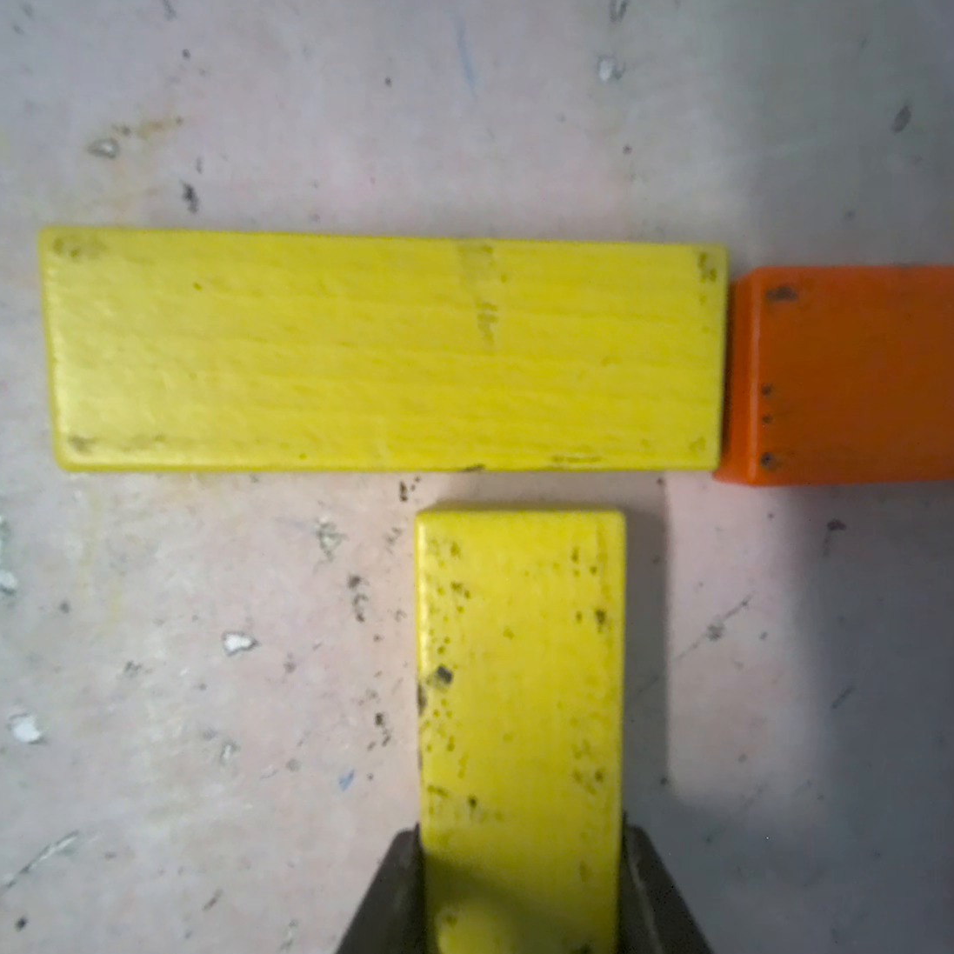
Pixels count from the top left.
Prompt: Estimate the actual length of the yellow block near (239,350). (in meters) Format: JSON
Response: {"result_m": 0.091}

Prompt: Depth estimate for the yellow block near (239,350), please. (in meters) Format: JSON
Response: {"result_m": 0.079}

